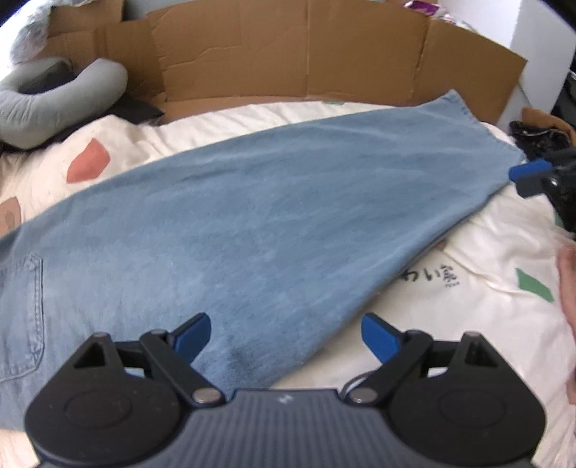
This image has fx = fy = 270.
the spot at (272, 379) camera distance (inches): 7
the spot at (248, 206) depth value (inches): 10
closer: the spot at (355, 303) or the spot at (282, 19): spot at (355, 303)
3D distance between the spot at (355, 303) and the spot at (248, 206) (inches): 5
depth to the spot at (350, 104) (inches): 15
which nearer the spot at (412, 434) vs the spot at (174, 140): spot at (412, 434)
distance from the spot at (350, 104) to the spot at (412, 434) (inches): 18
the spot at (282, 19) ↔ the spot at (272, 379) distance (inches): 21
